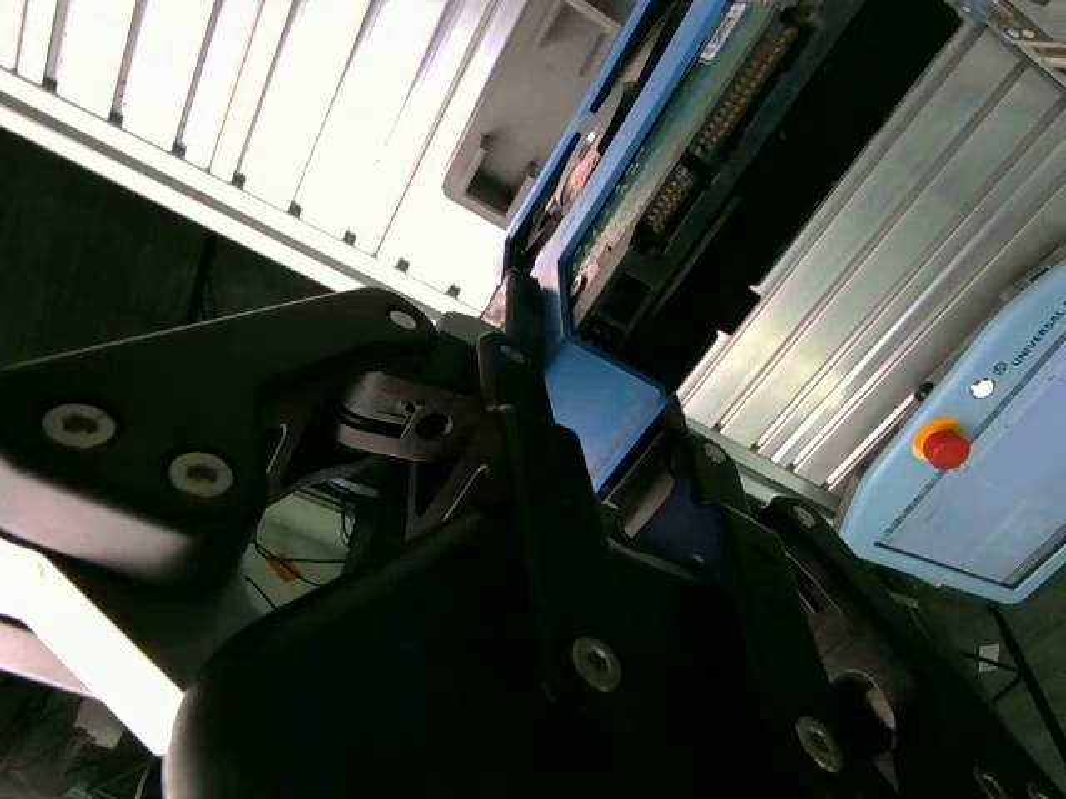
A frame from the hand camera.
### How wide is the red button, for grasping purposes?
The width across the red button works out to 31 mm.

### What is the direct line distance between the white sticker seen at (708, 57) and the red button seen at (945, 448)?
The segment joining the white sticker seen at (708, 57) and the red button seen at (945, 448) has a length of 445 mm.

### closer one? the red button / the white sticker seen at (708, 57)
When the red button and the white sticker seen at (708, 57) are compared by distance to the camera, the closer is the white sticker.

